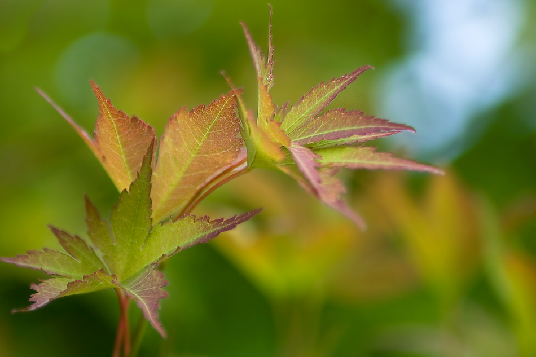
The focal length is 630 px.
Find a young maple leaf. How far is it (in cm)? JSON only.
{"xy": [315, 135], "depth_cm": 11.3}
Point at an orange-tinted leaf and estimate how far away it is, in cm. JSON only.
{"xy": [194, 153], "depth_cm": 11.5}
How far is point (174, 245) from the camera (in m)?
0.107
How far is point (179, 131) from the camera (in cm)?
11.5
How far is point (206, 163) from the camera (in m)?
0.115
